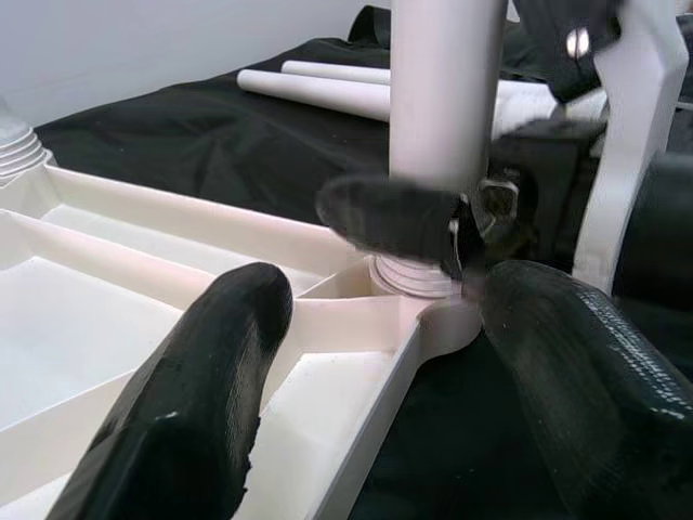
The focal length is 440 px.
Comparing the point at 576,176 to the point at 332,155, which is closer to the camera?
the point at 576,176

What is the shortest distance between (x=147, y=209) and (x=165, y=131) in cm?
20.5

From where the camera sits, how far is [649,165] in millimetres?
112

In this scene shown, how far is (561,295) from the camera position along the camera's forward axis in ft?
0.24

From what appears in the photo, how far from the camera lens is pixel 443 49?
0.13 m

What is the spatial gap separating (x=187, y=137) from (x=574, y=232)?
40.8 centimetres

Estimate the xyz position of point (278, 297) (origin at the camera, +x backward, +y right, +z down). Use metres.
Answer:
(-0.093, -0.015, 0.008)

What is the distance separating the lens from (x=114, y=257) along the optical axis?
0.770ft

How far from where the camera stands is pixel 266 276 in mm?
92

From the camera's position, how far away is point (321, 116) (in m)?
0.47

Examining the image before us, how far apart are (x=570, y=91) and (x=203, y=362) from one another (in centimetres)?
11.5

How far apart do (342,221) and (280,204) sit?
17.4 centimetres

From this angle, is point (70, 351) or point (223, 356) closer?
point (223, 356)

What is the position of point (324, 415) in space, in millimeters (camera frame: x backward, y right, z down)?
(-168, -10, 60)

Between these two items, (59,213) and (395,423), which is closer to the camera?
(395,423)

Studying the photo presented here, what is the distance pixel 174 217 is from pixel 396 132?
0.583ft

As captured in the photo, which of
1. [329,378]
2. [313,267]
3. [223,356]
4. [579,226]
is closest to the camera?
[223,356]

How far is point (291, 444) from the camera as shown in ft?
0.53

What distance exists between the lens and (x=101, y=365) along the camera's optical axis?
0.20 m

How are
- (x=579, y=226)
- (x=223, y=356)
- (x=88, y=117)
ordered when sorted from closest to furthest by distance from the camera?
(x=223, y=356) → (x=579, y=226) → (x=88, y=117)

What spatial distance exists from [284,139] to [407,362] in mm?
281

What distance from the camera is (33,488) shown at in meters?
0.15

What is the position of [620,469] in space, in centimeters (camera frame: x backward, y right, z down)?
(-5.9, 3.7, 2.9)
